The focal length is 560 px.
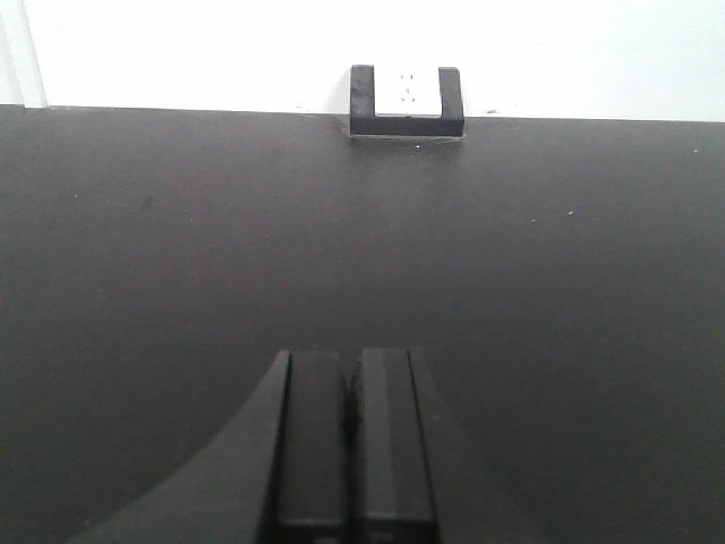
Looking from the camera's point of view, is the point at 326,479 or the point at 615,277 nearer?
the point at 326,479

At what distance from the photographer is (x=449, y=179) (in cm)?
59.0

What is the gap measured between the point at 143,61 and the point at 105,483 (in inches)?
24.54

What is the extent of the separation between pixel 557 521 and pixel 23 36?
2.592ft

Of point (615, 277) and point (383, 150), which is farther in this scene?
point (383, 150)

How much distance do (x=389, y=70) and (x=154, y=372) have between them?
54.2 centimetres

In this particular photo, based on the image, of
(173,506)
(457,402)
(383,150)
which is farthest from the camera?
(383,150)

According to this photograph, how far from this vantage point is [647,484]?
0.885ft

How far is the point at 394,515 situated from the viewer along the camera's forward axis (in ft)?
0.243

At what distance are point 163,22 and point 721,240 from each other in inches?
26.35

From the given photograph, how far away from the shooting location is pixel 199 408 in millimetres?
304

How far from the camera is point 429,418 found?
9.4cm

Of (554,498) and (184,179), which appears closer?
(554,498)

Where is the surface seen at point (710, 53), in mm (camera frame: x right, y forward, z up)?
(486, 757, 259)

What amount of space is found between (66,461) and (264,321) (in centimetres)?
13.8

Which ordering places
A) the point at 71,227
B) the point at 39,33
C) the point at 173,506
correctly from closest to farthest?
the point at 173,506, the point at 71,227, the point at 39,33

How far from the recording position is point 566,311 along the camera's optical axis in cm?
38.9

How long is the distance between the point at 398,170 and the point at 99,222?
0.302 metres

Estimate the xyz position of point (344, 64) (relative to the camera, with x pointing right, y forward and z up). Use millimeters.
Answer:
(-6, 758, 246)

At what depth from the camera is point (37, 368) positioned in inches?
12.82

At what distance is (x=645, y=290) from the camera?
412mm

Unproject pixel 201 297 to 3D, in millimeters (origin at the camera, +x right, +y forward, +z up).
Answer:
(-103, 390, -36)

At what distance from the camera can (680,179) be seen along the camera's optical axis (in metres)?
0.607
